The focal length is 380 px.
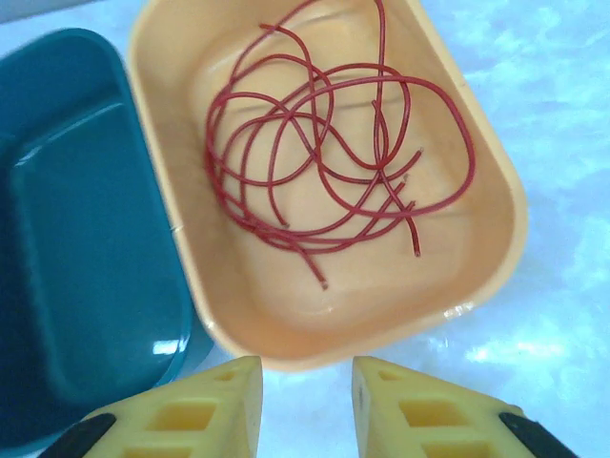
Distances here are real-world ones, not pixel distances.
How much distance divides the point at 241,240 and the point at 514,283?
171 millimetres

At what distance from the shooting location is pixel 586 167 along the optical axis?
0.222m

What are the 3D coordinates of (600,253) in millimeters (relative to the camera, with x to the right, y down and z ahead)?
(169, 12, 212)

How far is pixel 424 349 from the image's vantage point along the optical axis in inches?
8.78

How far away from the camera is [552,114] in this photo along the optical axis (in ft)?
0.760

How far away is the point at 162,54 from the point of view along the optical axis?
0.246 metres

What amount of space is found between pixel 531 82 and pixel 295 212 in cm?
17.3

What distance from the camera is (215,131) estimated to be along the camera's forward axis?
10.71 inches

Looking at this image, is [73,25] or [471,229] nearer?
[471,229]

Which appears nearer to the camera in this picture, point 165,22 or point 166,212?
point 166,212

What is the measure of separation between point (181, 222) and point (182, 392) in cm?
13.9

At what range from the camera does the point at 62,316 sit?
275mm

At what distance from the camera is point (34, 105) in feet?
0.917

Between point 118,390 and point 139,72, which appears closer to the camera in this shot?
point 139,72

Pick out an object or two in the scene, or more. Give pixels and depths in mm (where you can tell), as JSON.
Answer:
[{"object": "yellow tub", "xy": [481, 248], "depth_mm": 204}, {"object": "red cable", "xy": [318, 157]}]

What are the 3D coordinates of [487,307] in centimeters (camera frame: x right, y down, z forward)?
(10.7, 4.4, 22.0)

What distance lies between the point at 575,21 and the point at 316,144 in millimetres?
184

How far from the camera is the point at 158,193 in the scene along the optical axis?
0.205 metres
